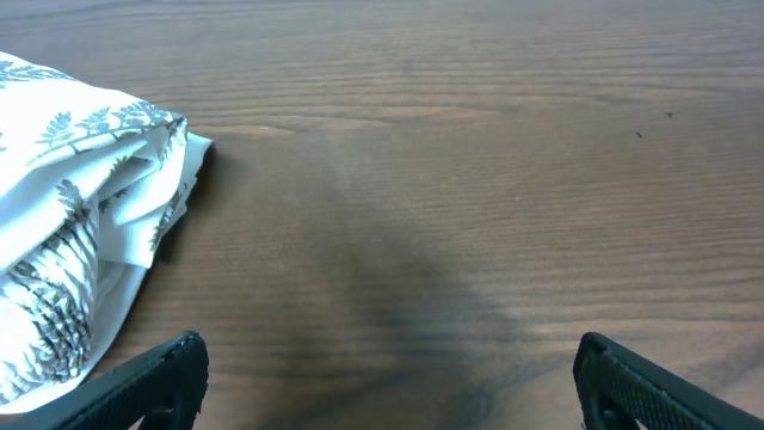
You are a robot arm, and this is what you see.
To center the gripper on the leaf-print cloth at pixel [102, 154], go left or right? Left.
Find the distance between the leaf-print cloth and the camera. 160 mm.
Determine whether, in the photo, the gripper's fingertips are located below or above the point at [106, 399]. Above.
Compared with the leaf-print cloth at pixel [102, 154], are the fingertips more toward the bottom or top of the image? Bottom.
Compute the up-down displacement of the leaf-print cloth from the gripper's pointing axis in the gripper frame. Up: 25 mm.
